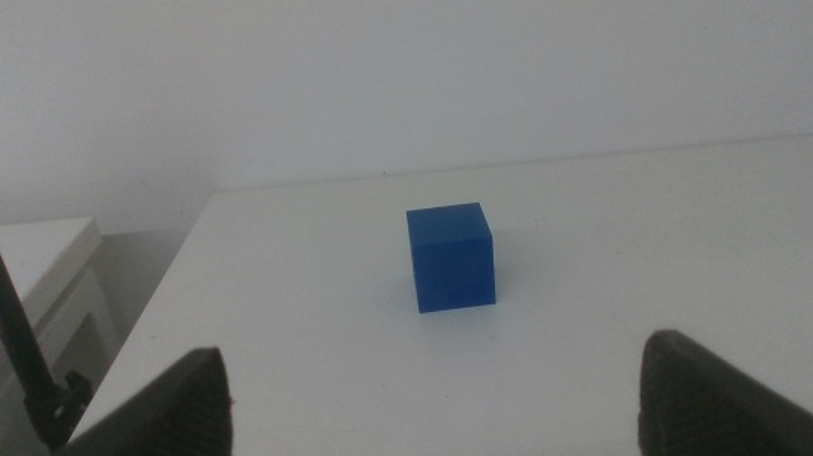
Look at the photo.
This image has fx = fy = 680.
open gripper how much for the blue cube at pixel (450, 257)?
About 1.9in.
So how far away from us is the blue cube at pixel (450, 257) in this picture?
About 16.5in.
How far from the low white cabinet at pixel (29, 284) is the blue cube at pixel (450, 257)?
About 13.2in.
